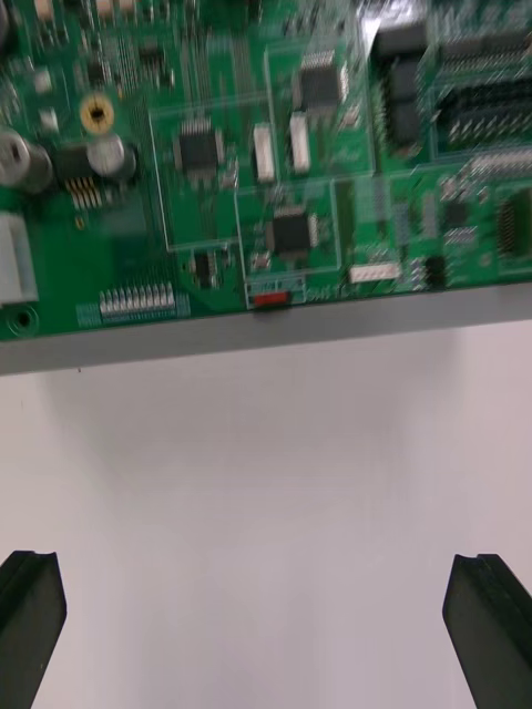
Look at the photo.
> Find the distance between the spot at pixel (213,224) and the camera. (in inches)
It's 4.8in away.
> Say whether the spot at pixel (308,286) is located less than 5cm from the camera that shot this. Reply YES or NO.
NO
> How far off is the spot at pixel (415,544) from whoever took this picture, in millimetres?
Maybe 265mm.
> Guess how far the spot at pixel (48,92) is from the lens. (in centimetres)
Estimated at 11.8cm.
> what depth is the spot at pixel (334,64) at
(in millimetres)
About 112mm from the camera.
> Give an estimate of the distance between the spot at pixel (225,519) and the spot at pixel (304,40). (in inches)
Looks like 9.8in.
